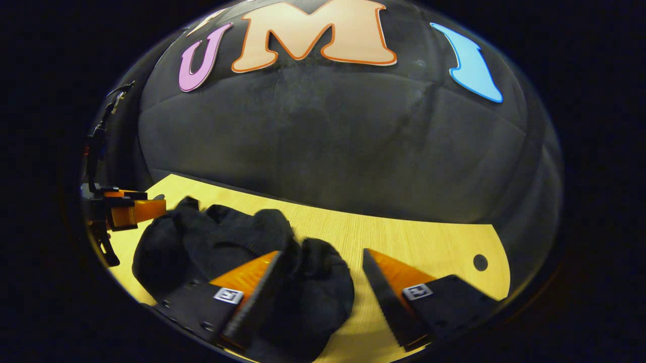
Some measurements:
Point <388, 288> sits 8.4cm from the camera.
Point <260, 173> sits 39.1cm from the camera.
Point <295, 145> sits 33.1cm from the camera.
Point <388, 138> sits 27.9cm from the camera.
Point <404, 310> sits 5.9cm from the camera.
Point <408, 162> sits 29.2cm from the camera.
